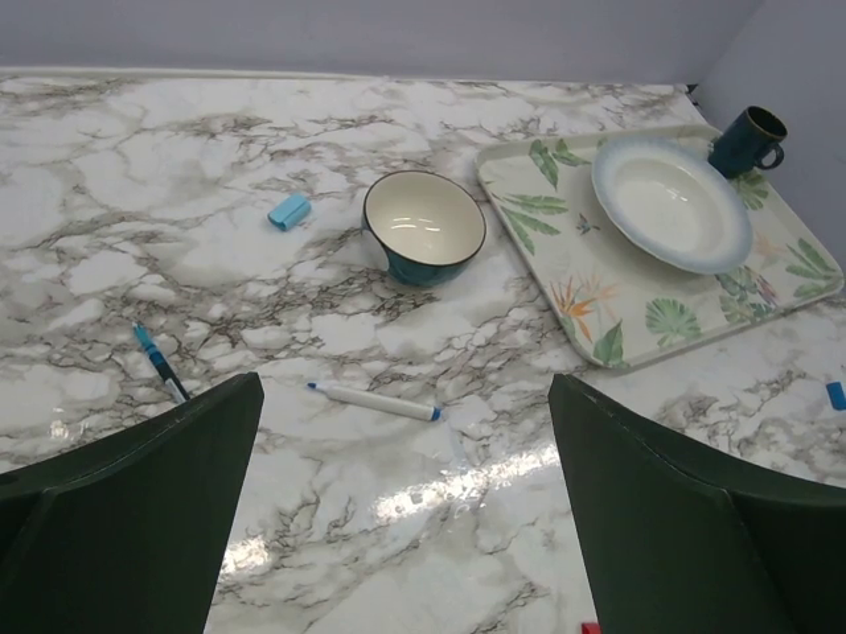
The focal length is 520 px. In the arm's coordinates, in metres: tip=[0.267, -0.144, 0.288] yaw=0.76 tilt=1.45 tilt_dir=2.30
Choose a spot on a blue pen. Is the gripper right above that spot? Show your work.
Blue pen: pixel (151, 349)
Spot straight below the gripper: (320, 548)
Gap right in the image: about -0.148 m
Gap up in the image: about 0.138 m
Image right, in the arm's axes = (cos(yaw), sin(yaw)) = (cos(0.76), sin(0.76)) = (0.725, 0.689)
Image up, in the arm's axes = (-sin(yaw), cos(yaw)) = (-0.689, 0.725)
Move = gap right * image right + gap up * image up = -0.148 * (0.725, 0.689) + 0.138 * (-0.689, 0.725) = (-0.202, -0.002) m
Goal = tip + move = (0.267, -0.144) + (-0.202, -0.002) = (0.065, -0.146) m
Length of the move = sqrt((-0.202)^2 + (-0.002)^2) = 0.202 m
Lined up (within 0.02 m)? 0.202 >= 0.02, so no
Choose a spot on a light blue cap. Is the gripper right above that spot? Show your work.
Light blue cap: pixel (295, 208)
Spot straight below the gripper: (320, 548)
Gap right in the image: about -0.059 m
Gap up in the image: about 0.301 m
Image right, in the arm's axes = (cos(yaw), sin(yaw)) = (cos(0.76), sin(0.76)) = (0.725, 0.689)
Image up, in the arm's axes = (-sin(yaw), cos(yaw)) = (-0.689, 0.725)
Move = gap right * image right + gap up * image up = -0.059 * (0.725, 0.689) + 0.301 * (-0.689, 0.725) = (-0.250, 0.178) m
Goal = tip + move = (0.267, -0.144) + (-0.250, 0.178) = (0.017, 0.034) m
Length of the move = sqrt((-0.250)^2 + 0.178^2) = 0.307 m
Lined up (within 0.02 m)? 0.307 >= 0.02, so no
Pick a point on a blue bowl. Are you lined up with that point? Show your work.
Blue bowl: pixel (424, 227)
Spot straight below the gripper: (320, 548)
Gap right in the image: about 0.067 m
Gap up in the image: about 0.292 m
Image right, in the arm's axes = (cos(yaw), sin(yaw)) = (cos(0.76), sin(0.76)) = (0.725, 0.689)
Image up, in the arm's axes = (-sin(yaw), cos(yaw)) = (-0.689, 0.725)
Move = gap right * image right + gap up * image up = 0.067 * (0.725, 0.689) + 0.292 * (-0.689, 0.725) = (-0.153, 0.258) m
Goal = tip + move = (0.267, -0.144) + (-0.153, 0.258) = (0.114, 0.114) m
Length of the move = sqrt((-0.153)^2 + 0.258^2) = 0.300 m
Lined up (within 0.02 m)? 0.300 >= 0.02, so no
